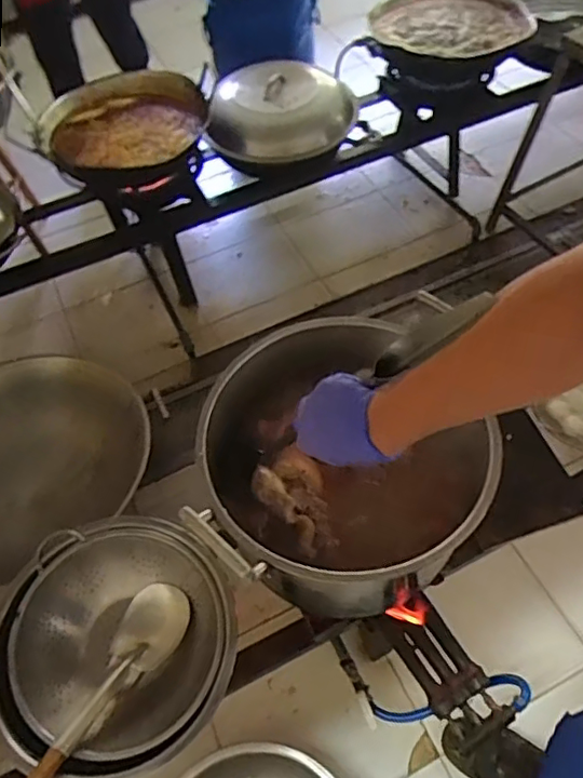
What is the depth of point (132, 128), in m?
1.530
